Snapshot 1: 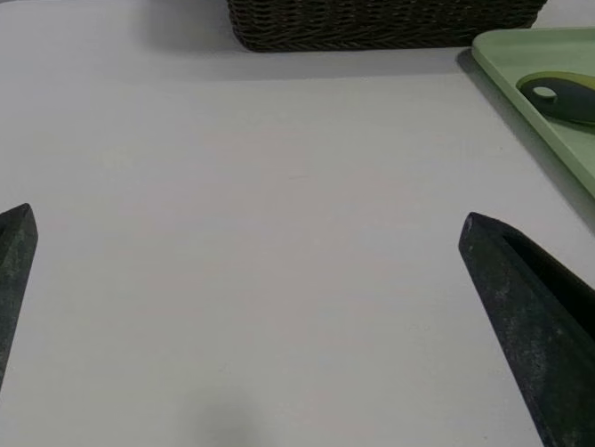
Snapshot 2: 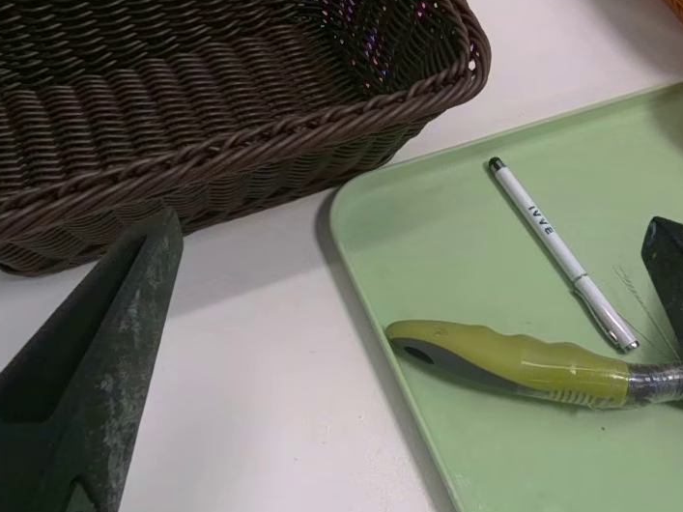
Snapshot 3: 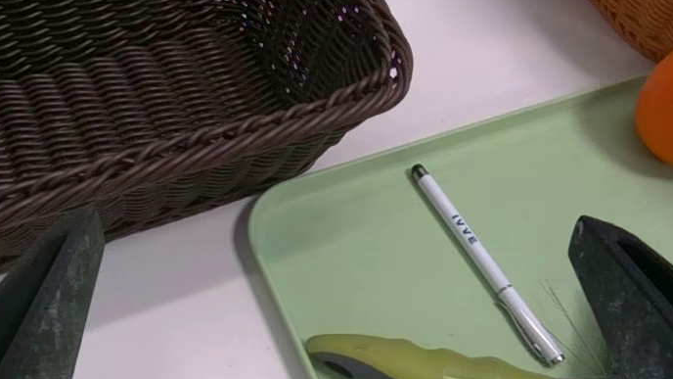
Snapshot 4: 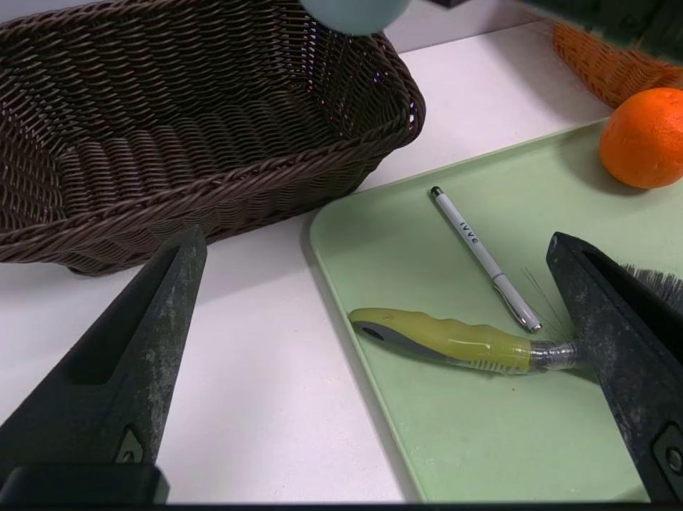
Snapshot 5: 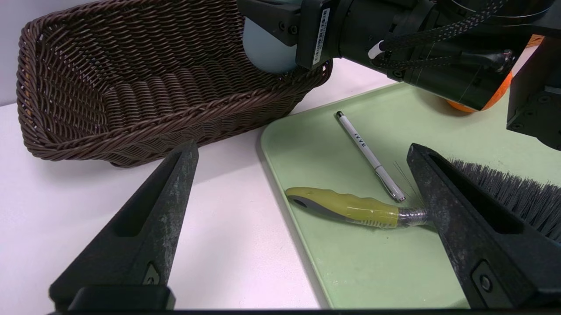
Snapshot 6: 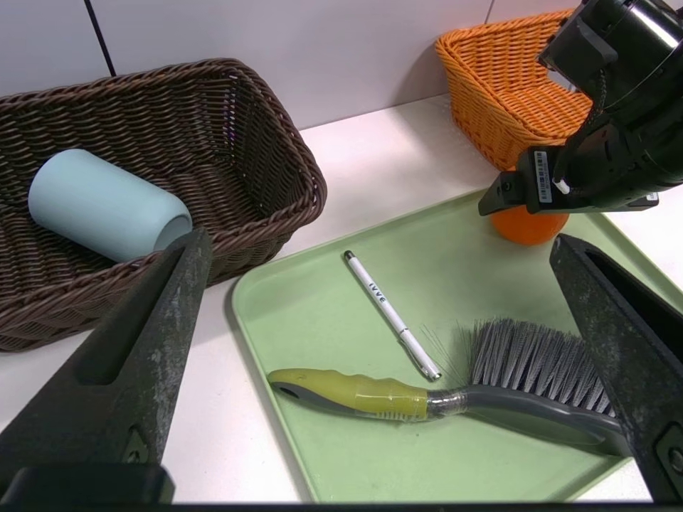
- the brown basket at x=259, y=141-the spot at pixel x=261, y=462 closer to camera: the spot at pixel x=261, y=462
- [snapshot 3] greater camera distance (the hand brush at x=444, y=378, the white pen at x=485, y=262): the white pen
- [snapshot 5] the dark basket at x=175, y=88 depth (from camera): 15 inches
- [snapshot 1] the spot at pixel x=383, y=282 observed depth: 11 inches
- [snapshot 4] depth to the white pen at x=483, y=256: 14 inches
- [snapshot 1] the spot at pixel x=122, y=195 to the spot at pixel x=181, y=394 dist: 5 inches
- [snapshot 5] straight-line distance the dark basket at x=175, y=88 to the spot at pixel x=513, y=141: 18 inches
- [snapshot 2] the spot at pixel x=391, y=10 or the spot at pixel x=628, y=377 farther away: the spot at pixel x=391, y=10
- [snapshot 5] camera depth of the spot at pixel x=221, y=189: 13 inches
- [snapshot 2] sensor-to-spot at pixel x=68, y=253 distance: 13 inches
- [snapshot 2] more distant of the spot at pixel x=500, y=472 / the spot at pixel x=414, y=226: the spot at pixel x=414, y=226
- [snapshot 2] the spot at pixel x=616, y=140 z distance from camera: 16 inches
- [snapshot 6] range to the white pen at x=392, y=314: 15 inches
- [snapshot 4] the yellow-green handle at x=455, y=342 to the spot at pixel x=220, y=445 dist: 6 inches
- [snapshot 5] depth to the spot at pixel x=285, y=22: 8 inches
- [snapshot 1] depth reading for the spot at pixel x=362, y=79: 17 inches
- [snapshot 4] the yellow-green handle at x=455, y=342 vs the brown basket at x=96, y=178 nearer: the yellow-green handle
